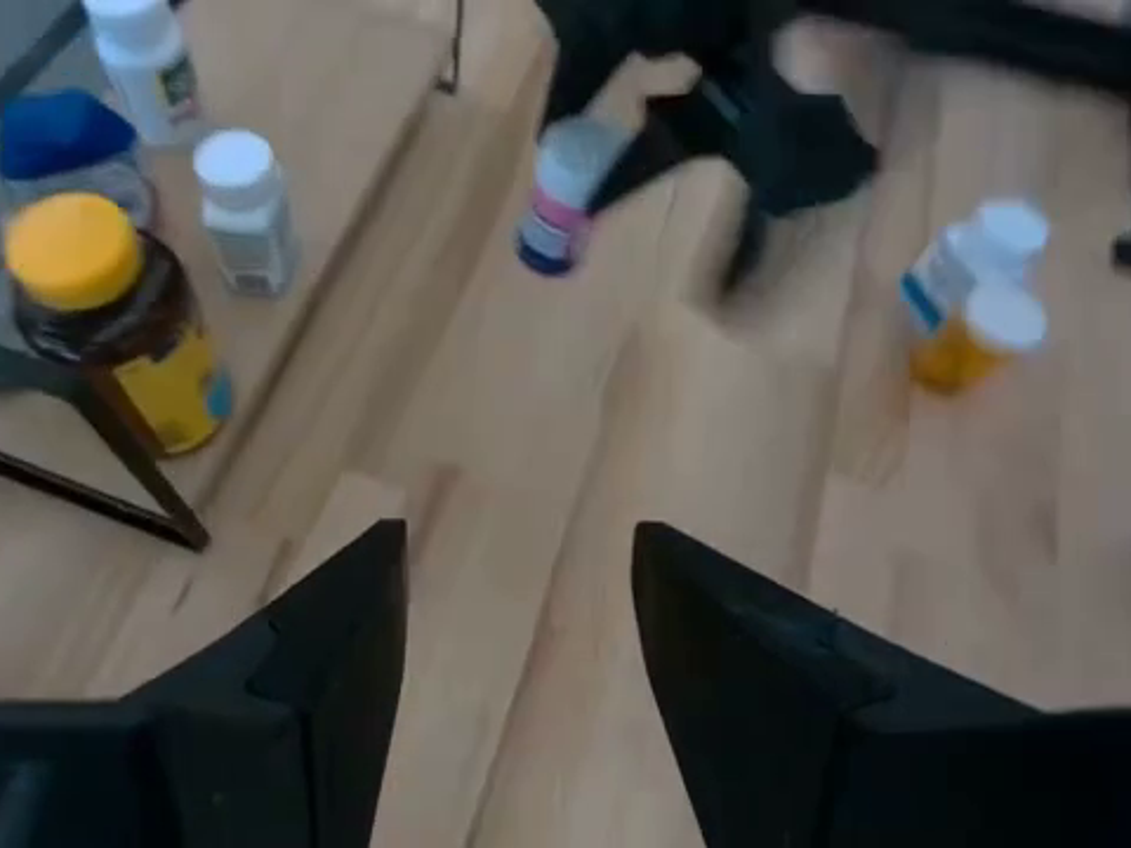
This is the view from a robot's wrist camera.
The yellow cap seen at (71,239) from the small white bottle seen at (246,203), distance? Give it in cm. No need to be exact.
Approximately 11 centimetres.
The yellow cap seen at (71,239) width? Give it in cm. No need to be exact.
Approximately 5 centimetres.
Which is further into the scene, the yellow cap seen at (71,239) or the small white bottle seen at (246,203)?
The small white bottle.
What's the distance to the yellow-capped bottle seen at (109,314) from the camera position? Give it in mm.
Approximately 304 millimetres.
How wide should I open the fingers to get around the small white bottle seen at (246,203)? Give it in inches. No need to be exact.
Approximately 2 inches.
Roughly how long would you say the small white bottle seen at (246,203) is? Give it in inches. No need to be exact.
Approximately 4 inches.
